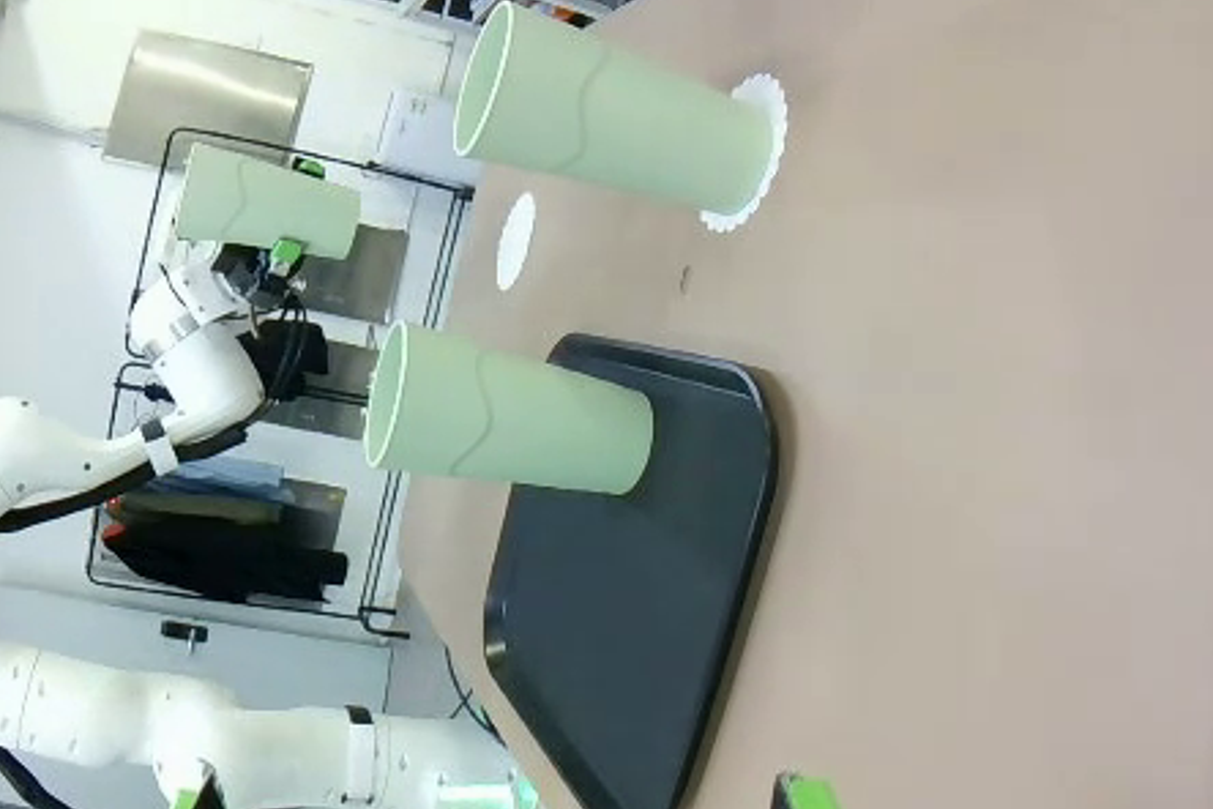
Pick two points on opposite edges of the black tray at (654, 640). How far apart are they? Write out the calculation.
Actual size ~ 26.5 cm
Edge pixels: (570, 788), (683, 355)
Apparent size = sqrt((683 - 570)**2 + (788 - 355)**2) = 448 px
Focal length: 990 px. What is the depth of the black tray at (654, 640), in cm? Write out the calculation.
Distance from the camera = focal length * actual size / apparent size = 990 * 26.5 / 448 = 58.6 cm
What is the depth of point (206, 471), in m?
4.121
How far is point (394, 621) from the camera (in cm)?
450.4
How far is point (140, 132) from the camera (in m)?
3.821
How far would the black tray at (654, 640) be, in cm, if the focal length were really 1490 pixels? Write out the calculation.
Distance from the camera = focal length * actual size / apparent size = 1490 * 26.5 / 448 = 88.1 cm
